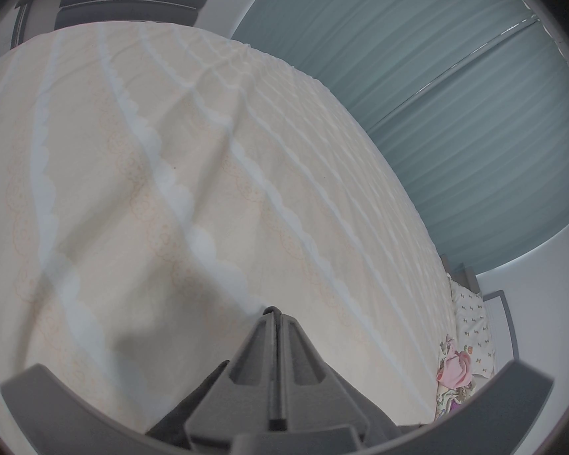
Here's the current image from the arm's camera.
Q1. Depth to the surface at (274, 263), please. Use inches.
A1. roughly 4.9 in

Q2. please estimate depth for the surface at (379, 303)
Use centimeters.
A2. roughly 19.9 cm

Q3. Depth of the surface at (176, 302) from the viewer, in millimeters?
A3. roughly 75 mm

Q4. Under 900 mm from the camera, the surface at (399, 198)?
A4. yes

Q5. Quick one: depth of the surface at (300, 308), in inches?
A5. roughly 4.8 in

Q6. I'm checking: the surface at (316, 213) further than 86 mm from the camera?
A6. yes

